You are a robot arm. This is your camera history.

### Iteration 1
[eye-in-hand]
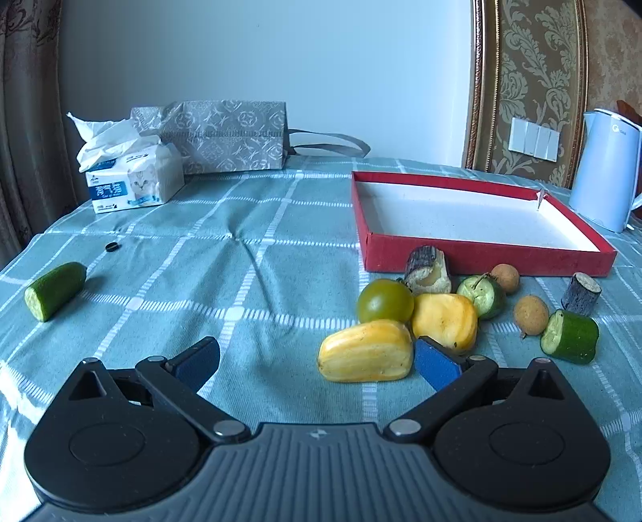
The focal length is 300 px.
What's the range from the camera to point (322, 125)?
70.1 cm

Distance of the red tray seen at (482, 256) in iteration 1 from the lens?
22.4 cm

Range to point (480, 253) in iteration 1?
22.2 cm


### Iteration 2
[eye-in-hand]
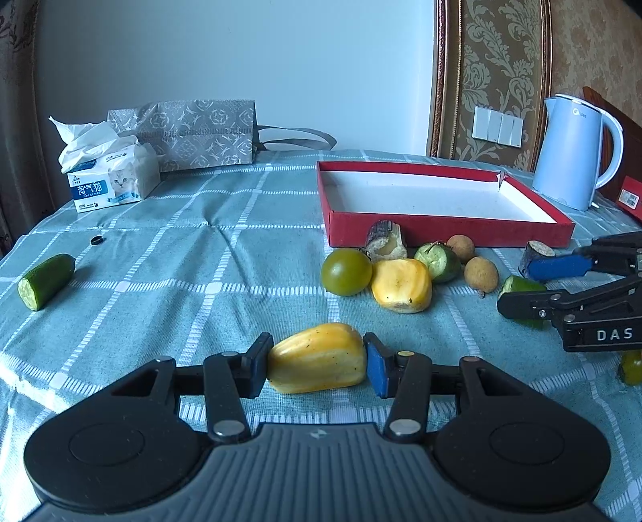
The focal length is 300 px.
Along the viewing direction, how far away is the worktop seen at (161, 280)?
22.2 cm

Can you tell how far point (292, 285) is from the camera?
22.6 cm

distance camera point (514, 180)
39.1 cm

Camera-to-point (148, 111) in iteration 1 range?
41.6 cm

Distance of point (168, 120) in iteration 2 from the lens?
43.4 cm


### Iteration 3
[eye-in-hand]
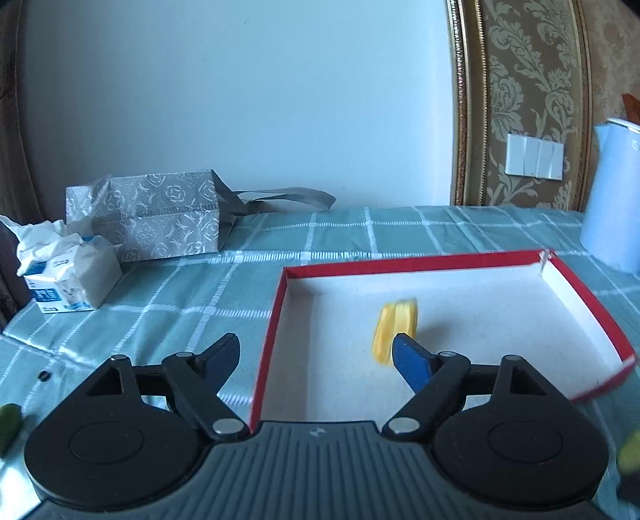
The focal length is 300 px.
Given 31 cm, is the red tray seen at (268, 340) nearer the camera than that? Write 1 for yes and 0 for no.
1


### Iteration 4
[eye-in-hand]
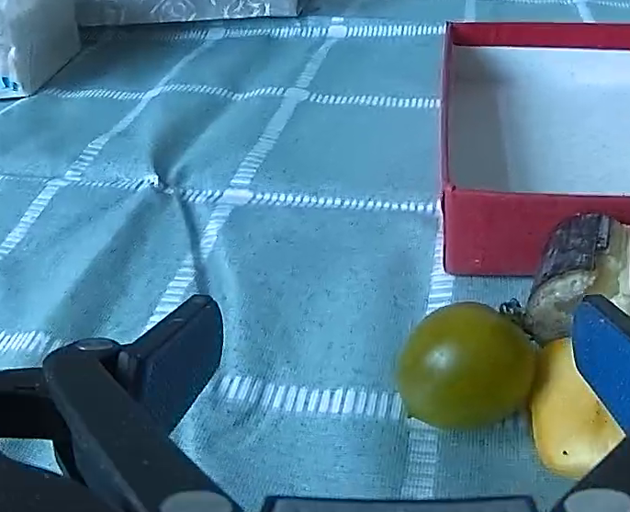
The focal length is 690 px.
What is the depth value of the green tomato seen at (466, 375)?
16.6 cm

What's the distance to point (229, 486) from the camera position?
17.1 cm

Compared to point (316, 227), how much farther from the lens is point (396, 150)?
4.8 cm

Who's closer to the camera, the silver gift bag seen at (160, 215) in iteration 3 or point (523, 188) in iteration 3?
the silver gift bag seen at (160, 215) in iteration 3

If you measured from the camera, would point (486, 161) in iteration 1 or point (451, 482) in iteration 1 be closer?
point (451, 482) in iteration 1

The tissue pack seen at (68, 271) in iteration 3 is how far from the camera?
27.4 cm

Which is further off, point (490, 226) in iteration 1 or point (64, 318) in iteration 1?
point (490, 226) in iteration 1

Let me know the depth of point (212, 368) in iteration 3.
10.7 cm

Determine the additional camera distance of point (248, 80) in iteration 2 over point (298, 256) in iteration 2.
39.4 cm

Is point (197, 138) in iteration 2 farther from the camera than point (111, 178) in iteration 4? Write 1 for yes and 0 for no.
1

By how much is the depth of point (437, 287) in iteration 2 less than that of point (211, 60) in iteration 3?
29.6 cm

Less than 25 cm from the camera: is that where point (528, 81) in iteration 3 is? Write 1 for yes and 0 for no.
0

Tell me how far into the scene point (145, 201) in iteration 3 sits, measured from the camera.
37.8 cm

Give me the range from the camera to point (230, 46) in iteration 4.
44.4 cm

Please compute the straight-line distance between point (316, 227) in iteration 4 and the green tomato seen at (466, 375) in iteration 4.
11.3 cm

